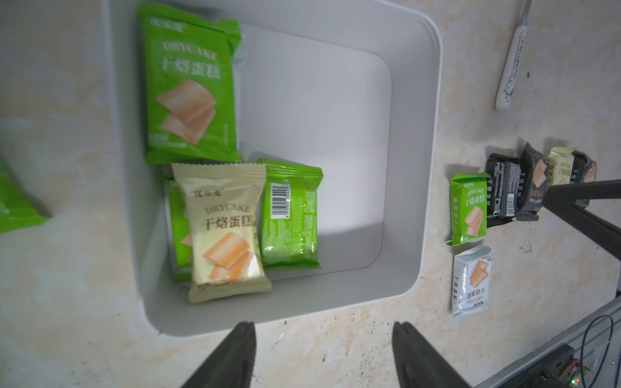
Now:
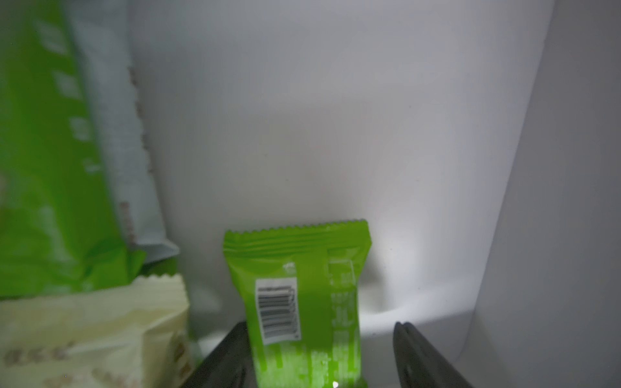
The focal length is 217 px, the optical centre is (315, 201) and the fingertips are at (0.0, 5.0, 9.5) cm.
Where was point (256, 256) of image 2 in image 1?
[272, 172]
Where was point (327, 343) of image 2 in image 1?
[301, 223]
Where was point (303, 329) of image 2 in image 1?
[290, 213]
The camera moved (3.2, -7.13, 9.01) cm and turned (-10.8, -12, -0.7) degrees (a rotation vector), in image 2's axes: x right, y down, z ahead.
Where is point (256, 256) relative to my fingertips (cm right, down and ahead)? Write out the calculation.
Same point in image 1: (272, 172)
Lens distortion: small
Corrected for the turn = (272, 172) rotated by (10.8, 12, 0.7) degrees = (318, 129)
Parallax in y = 129 - 256 = -127 px
Pixels from centre = 129 - 201 = -72 px
Depth = (focal length · move down - pixels from centre · move ahead) / parallax = (217 · (-7.13) - (-72) · 9.01) / (-127) = (-1547.21 - (-648.72)) / (-127) = -898.49 / (-127) = 7.1 cm
Right of the camera = (x - centre x) · depth / focal length = (256 - 315) · 7.1 / 217 = -1.9 cm
Down from the camera = (y - centre y) · depth / focal length = (256 - 201) · 7.1 / 217 = 1.8 cm
Offset = (right, down, depth) - fingertips = (-1.9, 1.8, 7.1) - (0.0, 5.0, 9.5) = (-1.9, -3.2, -2.4) cm
Would the fingertips close on that exact spot? no
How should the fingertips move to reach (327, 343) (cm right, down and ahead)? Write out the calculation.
Same point in image 1: (301, 223)
Lens distortion: small
Corrected for the turn = (301, 223) rotated by (10.8, 12, 0.7) degrees = (347, 182)
Parallax in y = 182 - 343 = -161 px
Pixels from centre = 182 - 201 = -19 px
Depth = (focal length · move down - pixels from centre · move ahead) / parallax = (217 · (-7.13) - (-19) · 9.01) / (-161) = (-1547.21 - (-171.19)) / (-161) = -1376.02 / (-161) = 8.5 cm
Right of the camera ≈ 0.5 cm
Down from the camera ≈ 5.2 cm
Offset = (right, down, depth) - fingertips = (0.5, 5.2, 8.5) - (0.0, 5.0, 9.5) = (0.5, 0.2, -1.0) cm
Would the fingertips close on that exact spot? yes
